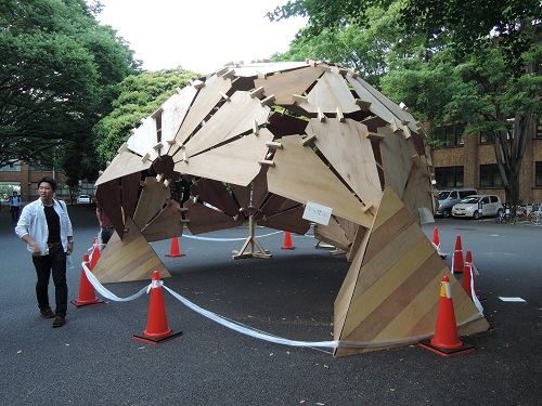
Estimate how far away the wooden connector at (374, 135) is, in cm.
565.0
